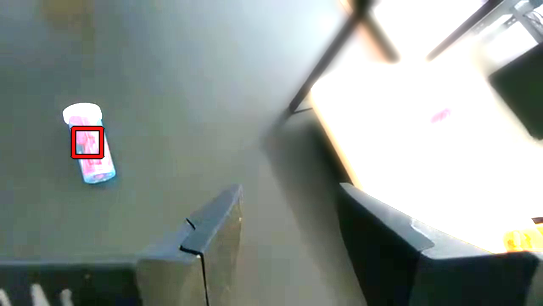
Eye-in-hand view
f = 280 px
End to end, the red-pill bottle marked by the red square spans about sixty-six millimetres.
